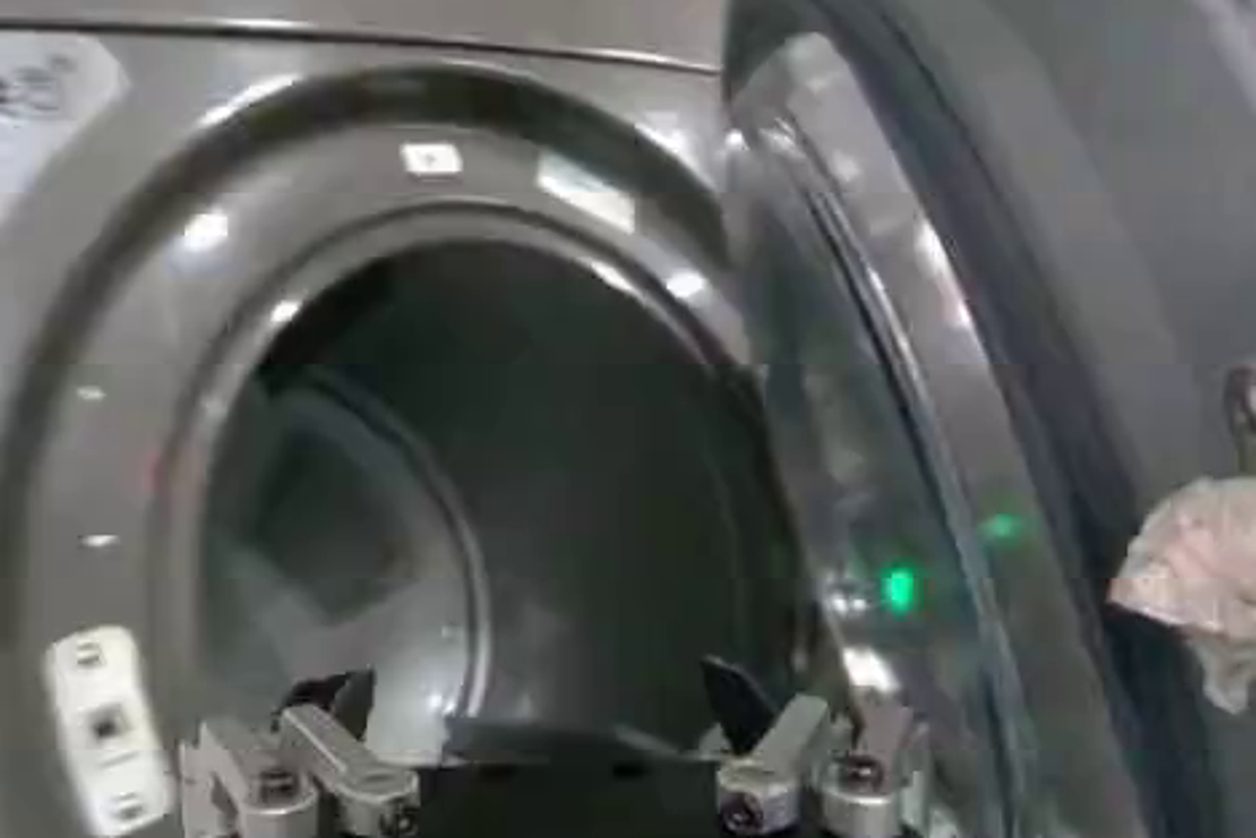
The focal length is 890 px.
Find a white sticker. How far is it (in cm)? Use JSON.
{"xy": [569, 183], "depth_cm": 54.0}
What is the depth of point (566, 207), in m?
0.535
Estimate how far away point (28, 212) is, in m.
0.375
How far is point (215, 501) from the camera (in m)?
0.409
